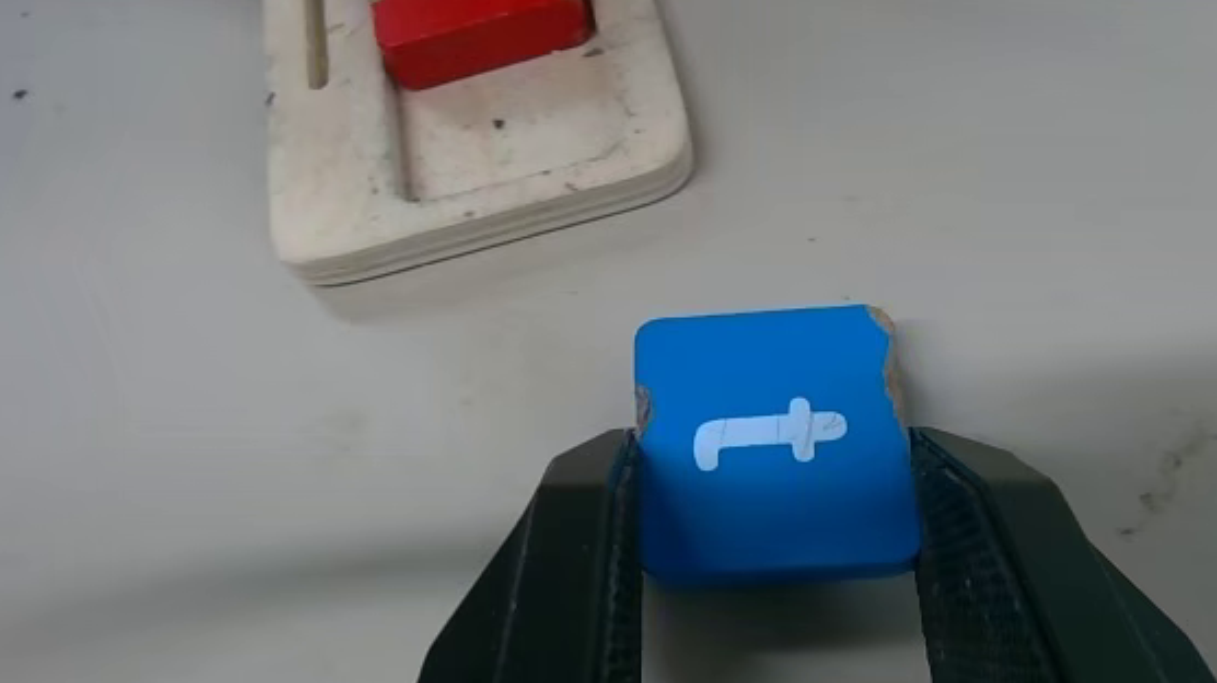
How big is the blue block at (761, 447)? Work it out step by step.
Actual size ≈ 2.8 cm
Edges: (642, 455), (906, 438)
Apparent size = √((906 - 642)² + (455 - 438)²) = 265 px
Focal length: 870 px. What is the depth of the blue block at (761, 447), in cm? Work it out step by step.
Distance = focal length × actual size / apparent size = 870 × 2.8 / 265 = 9.2 cm
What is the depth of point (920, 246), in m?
0.12
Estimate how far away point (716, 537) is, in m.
0.09
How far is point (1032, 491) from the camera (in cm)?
7.6
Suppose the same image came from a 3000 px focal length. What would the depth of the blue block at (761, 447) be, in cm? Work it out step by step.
Distance = focal length × actual size / apparent size = 3000 × 2.8 / 265 = 31.7 cm
